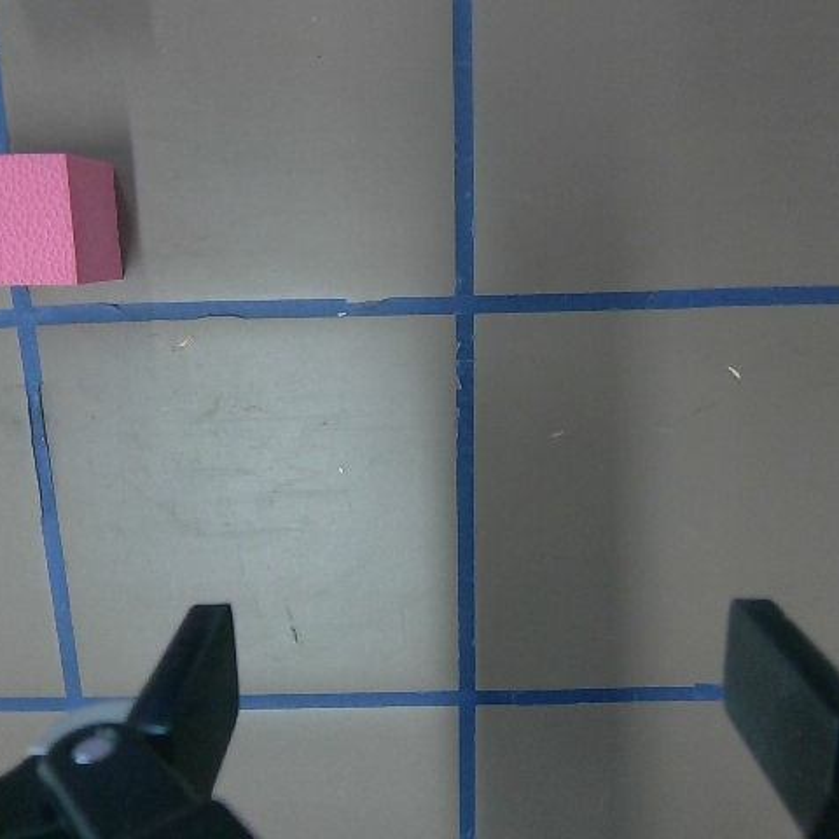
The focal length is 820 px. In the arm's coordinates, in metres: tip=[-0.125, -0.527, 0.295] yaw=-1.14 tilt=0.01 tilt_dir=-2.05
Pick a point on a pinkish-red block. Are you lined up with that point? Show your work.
Pinkish-red block: pixel (28, 217)
Where the gripper would land: (450, 371)
Gap right in the image ≈ -0.192 m
Gap up in the image ≈ 0.085 m
Image right, in the arm's axes = (cos(yaw), sin(yaw)) = (cos(-1.14), sin(-1.14)) = (0.418, -0.909)
Image up, in the arm's axes = (-sin(yaw), cos(yaw)) = (0.909, 0.418)
Move = gap right × image right + gap up × image up = -0.192 × (0.418, -0.909) + 0.085 × (0.909, 0.418) = (-0.003, 0.210) m
New position = tip + move = (-0.125, -0.527) + (-0.003, 0.210) = (-0.128, -0.317) m
Length of the move = √((-0.003)² + 0.210²) = 0.210 m
Lined up (within 0.02 m)? 0.210 ≥ 0.02, so no
